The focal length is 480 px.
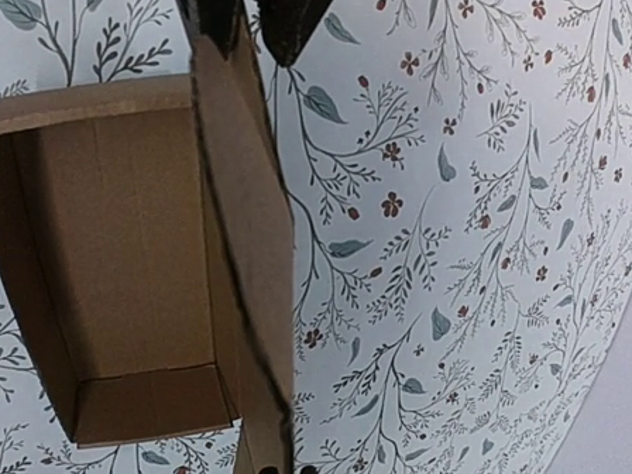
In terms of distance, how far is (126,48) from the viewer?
0.707ft

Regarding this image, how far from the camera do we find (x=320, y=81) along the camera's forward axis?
26.6cm

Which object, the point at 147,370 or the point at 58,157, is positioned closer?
the point at 58,157

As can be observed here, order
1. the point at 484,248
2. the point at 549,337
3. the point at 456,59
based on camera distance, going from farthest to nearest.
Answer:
1. the point at 549,337
2. the point at 484,248
3. the point at 456,59

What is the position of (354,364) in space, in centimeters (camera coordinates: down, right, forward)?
(9.6, 3.0, 35.3)

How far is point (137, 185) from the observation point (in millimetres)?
227

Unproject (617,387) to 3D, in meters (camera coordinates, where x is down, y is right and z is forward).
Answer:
(0.200, 0.409, 0.544)

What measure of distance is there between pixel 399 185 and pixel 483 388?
0.819 feet

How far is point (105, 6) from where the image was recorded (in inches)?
7.99

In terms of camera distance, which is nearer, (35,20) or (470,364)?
(35,20)

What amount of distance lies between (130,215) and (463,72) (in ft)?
0.76

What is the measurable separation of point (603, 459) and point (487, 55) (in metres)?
0.56

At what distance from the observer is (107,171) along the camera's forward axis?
21.8cm

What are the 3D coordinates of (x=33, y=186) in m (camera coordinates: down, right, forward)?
(-0.025, -0.138, 0.207)

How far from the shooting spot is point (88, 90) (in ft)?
0.59

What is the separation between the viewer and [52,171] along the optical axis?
20.7cm

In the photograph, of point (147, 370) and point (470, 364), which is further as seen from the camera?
point (470, 364)

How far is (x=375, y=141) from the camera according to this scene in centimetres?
29.6

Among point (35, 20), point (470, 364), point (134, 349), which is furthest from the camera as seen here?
point (470, 364)

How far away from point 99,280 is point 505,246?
1.018ft

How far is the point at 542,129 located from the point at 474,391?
0.826 feet

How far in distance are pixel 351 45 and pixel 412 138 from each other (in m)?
0.07

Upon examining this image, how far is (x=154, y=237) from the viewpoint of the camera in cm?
24.1
